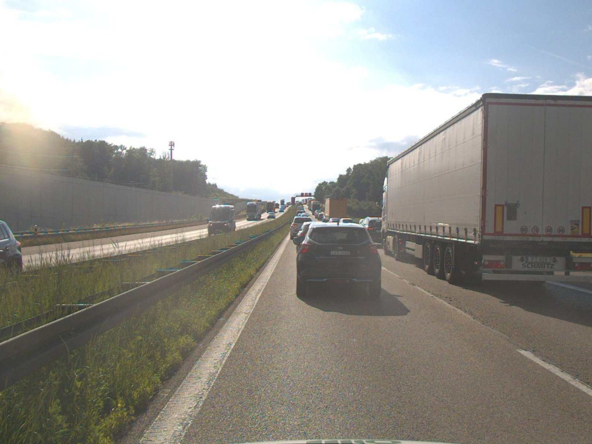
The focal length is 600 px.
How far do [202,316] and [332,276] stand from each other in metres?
3.62

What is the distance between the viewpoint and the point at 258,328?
8.60m

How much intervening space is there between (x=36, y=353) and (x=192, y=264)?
293 inches

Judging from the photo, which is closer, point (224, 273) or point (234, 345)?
point (234, 345)

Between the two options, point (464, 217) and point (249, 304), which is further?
point (464, 217)

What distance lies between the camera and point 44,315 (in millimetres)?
5053

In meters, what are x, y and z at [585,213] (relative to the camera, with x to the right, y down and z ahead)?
(5.93, -0.17, 11.99)

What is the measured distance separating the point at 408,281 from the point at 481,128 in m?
4.76

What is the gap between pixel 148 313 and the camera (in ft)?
22.3

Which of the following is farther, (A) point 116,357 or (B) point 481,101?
(B) point 481,101

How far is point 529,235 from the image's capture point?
12.0 meters

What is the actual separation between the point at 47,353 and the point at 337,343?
3.92 metres

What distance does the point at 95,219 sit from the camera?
239ft

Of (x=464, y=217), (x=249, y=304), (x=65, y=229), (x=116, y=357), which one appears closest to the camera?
(x=116, y=357)

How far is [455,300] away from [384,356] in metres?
5.31

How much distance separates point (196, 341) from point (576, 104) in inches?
357

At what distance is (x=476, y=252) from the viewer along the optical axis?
1447 centimetres

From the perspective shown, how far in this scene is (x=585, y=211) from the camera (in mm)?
11995

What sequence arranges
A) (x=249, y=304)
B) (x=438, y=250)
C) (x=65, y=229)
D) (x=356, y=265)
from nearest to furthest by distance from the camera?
(x=249, y=304)
(x=356, y=265)
(x=438, y=250)
(x=65, y=229)

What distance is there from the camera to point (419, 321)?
914 cm

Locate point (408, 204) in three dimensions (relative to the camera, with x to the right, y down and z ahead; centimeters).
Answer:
(395, -57, 2074)

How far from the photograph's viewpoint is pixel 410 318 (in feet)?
30.7

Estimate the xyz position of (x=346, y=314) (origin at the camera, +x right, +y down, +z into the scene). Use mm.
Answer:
(835, 1450, 9817)
